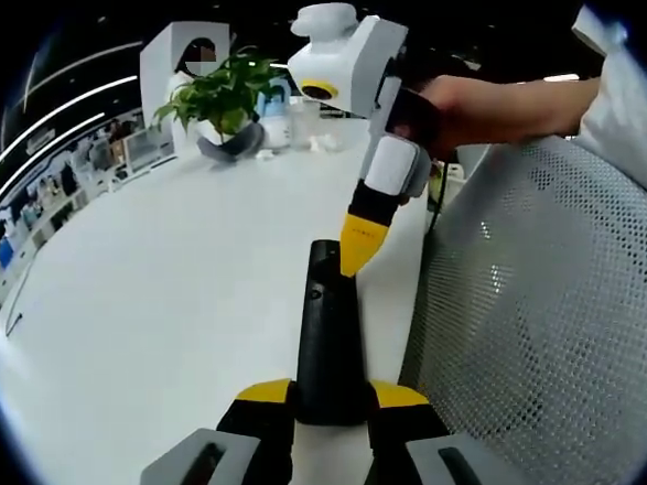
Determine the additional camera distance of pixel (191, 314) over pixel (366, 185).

approx. 3.6 cm

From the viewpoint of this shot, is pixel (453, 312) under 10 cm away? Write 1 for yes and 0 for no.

0

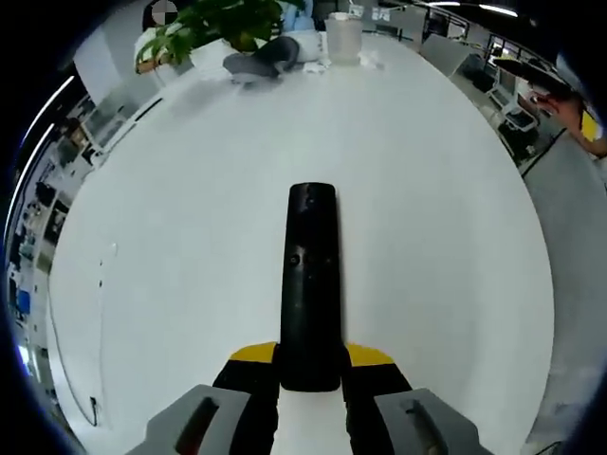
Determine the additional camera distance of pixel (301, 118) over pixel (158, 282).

approx. 7.1 cm

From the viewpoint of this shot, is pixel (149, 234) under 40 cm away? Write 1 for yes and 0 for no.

1

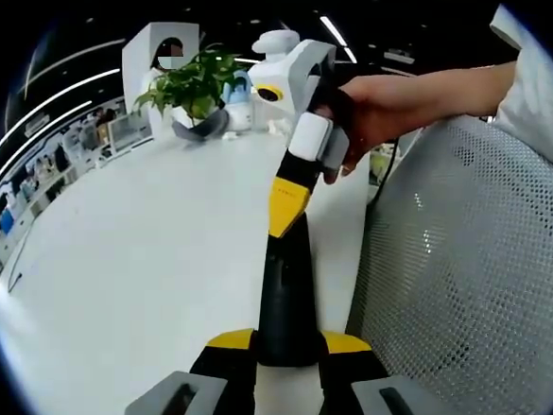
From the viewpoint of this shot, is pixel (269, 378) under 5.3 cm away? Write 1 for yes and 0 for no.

0

